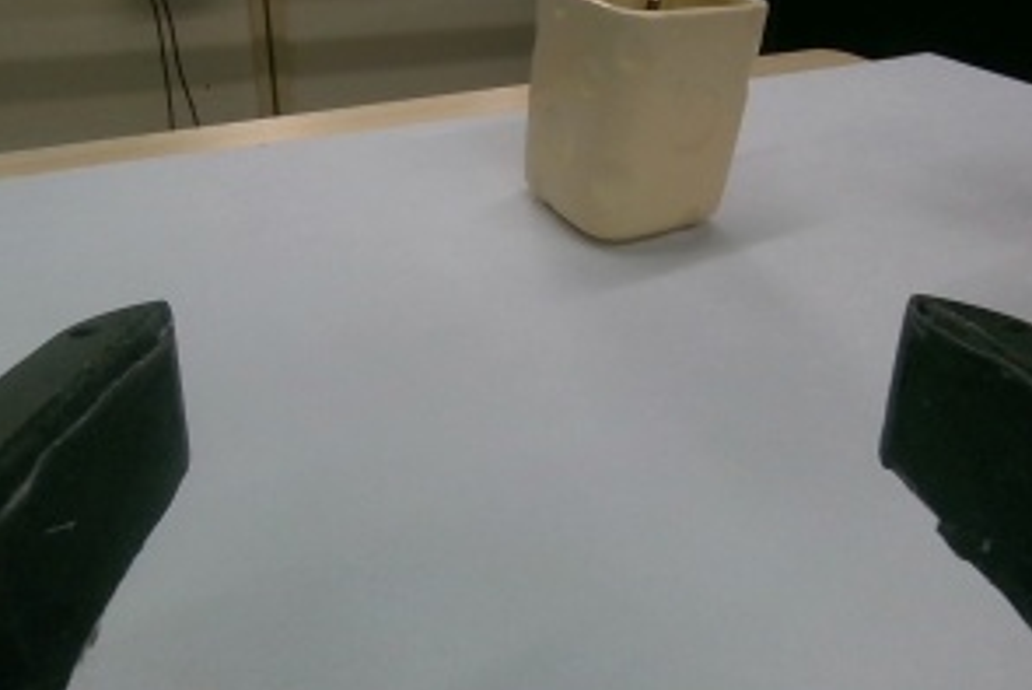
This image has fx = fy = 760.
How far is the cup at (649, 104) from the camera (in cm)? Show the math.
Real size ≈ 9.9 cm
Edge pixels: (528, 94), (745, 112)
Size in pixels = √((745 − 528)² + (112 − 94)²) = 218 px
Depth = focal length × real size ÷ size in pixels = 760 × 9.9 ÷ 218 = 34.5 cm
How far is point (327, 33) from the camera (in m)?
1.555
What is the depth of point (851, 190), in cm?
42.2
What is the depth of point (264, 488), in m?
0.227
